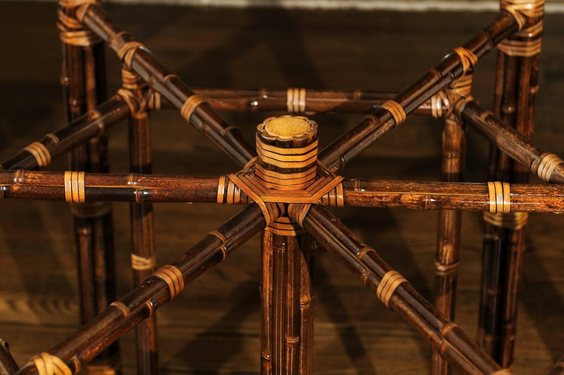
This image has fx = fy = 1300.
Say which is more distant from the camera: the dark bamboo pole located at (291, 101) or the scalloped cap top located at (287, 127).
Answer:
The dark bamboo pole.
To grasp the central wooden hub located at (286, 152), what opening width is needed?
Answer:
0.07 m.
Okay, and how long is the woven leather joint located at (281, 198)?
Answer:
0.15 m.
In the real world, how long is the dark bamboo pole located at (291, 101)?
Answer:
0.41 m.
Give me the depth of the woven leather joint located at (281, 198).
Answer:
1.50 m.
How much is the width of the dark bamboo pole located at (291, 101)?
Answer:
0.04 m.
